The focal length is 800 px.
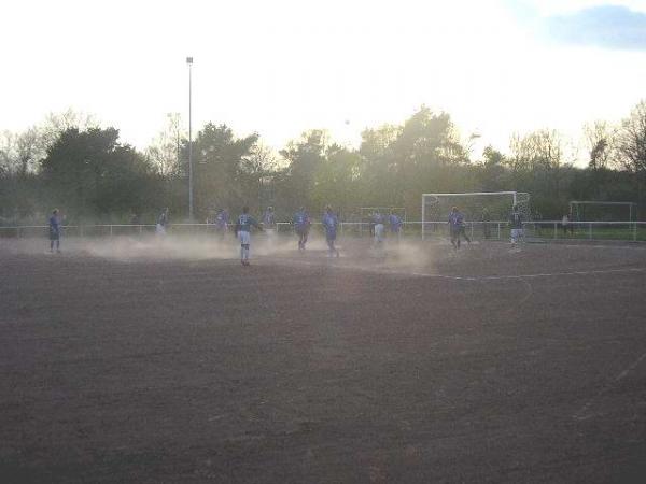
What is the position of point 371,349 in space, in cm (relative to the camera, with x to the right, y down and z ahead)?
(61, 132, 994)

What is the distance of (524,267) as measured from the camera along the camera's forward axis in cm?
2438

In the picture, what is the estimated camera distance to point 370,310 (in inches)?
548

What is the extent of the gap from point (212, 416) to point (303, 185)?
71.6m

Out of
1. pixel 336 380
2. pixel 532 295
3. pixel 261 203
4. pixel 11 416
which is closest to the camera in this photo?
pixel 11 416

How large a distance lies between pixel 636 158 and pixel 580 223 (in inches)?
849

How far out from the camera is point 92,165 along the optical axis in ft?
203

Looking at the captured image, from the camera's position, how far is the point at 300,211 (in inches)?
1320

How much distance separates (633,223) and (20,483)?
116ft

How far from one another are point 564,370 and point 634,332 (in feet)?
10.2

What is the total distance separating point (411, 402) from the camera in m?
7.13

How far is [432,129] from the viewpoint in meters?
70.2

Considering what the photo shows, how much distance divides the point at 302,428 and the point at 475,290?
37.4ft

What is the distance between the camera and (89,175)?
6116cm

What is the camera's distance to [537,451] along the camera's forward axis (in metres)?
5.68

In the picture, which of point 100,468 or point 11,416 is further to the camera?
point 11,416

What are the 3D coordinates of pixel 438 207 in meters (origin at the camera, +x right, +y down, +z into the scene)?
(7.41, -2.24, 51.44)

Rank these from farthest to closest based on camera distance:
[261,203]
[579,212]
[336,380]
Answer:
[261,203]
[579,212]
[336,380]

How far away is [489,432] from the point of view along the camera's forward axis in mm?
6156

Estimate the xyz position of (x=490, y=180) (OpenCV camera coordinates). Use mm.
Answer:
(15144, -5600, 72688)

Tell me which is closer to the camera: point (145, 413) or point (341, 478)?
point (341, 478)

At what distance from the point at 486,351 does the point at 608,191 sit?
58776 millimetres
